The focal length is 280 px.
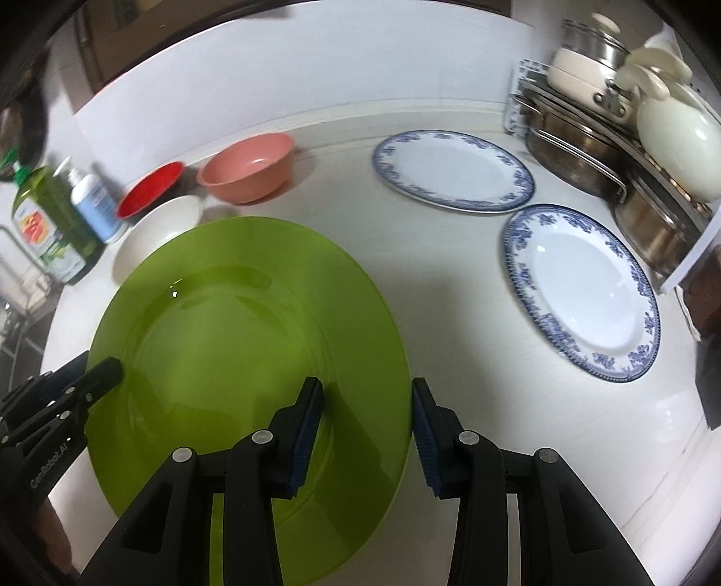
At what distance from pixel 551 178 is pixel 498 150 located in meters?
0.089

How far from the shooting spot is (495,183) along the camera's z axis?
287 mm

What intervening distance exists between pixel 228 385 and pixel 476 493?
5.24 inches

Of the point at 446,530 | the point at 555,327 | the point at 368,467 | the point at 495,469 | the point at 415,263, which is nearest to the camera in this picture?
the point at 495,469

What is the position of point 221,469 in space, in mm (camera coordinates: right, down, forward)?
(-43, 48, 65)

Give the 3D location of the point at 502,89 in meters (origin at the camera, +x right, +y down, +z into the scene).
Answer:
(0.234, -0.374, 0.315)

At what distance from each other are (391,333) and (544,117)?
0.405 metres

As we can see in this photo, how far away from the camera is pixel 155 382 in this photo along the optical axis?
134 mm

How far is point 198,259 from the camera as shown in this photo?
0.155 m

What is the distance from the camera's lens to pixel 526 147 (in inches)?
13.86

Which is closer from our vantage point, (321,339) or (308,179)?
(321,339)

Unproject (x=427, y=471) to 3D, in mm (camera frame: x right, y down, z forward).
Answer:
(20, 53, 78)

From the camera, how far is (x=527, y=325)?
19.0 centimetres

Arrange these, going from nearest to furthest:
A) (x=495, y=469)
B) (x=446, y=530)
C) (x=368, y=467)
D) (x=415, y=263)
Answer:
(x=495, y=469), (x=368, y=467), (x=446, y=530), (x=415, y=263)

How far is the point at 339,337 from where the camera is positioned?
0.399 feet

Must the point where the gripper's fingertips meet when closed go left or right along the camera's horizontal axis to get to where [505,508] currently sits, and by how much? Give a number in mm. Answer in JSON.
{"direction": "right", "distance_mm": 32}

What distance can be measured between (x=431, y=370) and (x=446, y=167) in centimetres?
26.2

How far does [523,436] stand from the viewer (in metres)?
0.149

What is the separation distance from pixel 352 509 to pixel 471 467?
5.2 centimetres

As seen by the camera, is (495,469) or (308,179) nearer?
(495,469)

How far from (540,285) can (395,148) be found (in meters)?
0.250

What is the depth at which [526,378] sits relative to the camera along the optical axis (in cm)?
16.9

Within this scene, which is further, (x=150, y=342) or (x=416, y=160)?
(x=416, y=160)

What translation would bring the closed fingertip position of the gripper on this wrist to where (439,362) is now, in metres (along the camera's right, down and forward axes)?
(0.050, -0.001, 0.053)

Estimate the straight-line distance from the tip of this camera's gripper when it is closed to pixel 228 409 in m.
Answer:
0.078

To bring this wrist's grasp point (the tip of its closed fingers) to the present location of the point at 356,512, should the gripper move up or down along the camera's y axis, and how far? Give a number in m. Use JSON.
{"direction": "down", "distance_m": 0.040}

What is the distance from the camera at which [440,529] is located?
124 millimetres
